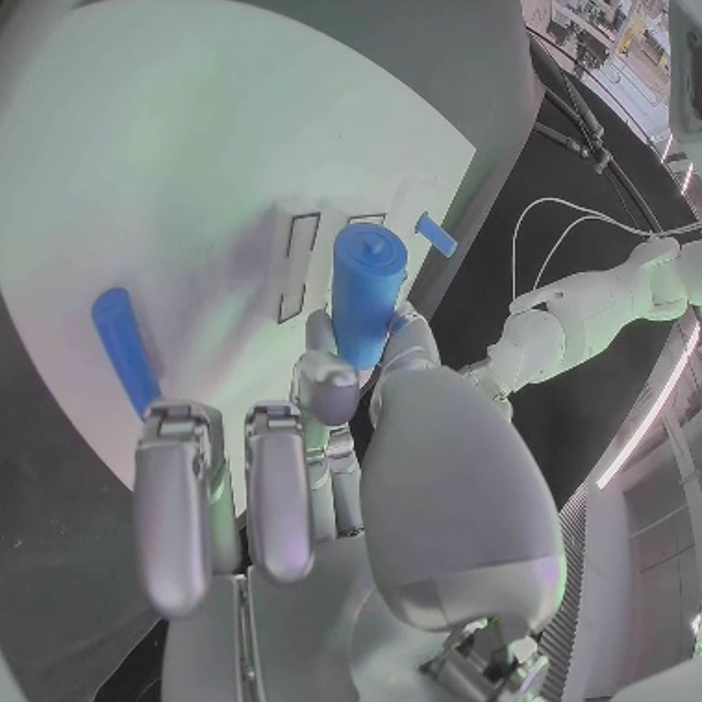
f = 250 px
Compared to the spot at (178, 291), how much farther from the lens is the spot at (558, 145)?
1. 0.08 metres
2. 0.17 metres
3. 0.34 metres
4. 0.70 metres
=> 3
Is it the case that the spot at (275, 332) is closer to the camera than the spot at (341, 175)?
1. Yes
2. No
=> 2
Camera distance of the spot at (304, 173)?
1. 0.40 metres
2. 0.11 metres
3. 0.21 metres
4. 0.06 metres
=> 2
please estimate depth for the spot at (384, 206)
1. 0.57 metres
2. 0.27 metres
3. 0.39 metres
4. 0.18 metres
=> 4
